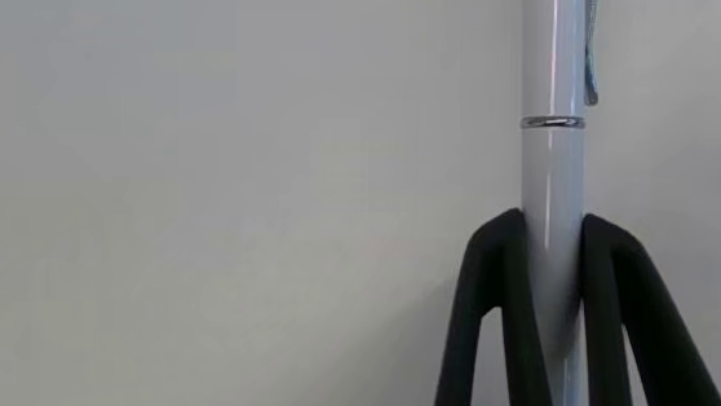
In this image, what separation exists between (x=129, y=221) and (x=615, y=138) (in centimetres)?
8.8

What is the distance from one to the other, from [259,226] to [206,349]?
0.079 ft

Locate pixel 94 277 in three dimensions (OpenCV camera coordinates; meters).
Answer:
(-0.047, 0.014, 0.159)

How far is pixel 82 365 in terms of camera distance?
0.158 metres

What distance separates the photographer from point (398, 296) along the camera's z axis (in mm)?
150

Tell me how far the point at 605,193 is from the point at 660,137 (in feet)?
0.046

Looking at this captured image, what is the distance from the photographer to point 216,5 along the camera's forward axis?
0.158 metres

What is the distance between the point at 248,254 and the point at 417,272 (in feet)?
0.100

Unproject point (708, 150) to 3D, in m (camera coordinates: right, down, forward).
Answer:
(0.062, -0.010, 0.143)

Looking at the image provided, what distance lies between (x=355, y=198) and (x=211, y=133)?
28mm

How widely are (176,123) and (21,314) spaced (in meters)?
0.045

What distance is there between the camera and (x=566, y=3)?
125 mm

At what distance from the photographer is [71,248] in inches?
6.29

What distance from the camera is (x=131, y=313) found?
0.517 feet

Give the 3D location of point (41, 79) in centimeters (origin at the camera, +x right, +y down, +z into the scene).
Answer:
(-5.6, -2.1, 16.2)

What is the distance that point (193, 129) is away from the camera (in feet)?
0.517

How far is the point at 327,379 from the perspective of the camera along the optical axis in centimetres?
15.1

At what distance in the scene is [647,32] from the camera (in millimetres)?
146
